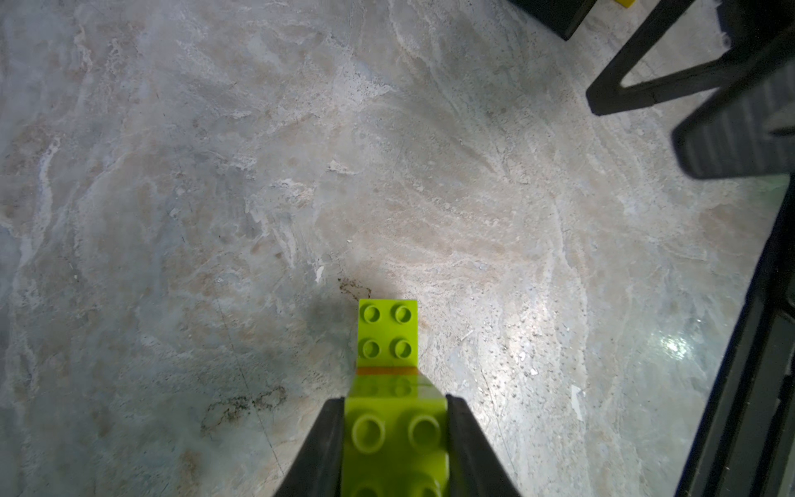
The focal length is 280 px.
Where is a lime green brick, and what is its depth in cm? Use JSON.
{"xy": [387, 318], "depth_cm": 15.9}
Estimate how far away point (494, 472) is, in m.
0.063
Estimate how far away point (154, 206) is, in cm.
20.8
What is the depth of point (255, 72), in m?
0.235
